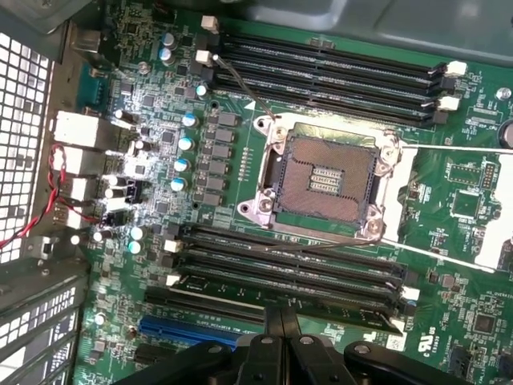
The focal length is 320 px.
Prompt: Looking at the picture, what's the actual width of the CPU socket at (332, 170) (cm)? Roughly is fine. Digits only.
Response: 9

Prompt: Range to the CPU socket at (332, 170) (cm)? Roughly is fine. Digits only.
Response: 21

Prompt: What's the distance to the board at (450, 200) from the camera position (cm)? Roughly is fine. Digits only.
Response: 20

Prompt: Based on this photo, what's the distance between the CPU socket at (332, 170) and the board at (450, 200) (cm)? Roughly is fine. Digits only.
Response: 8

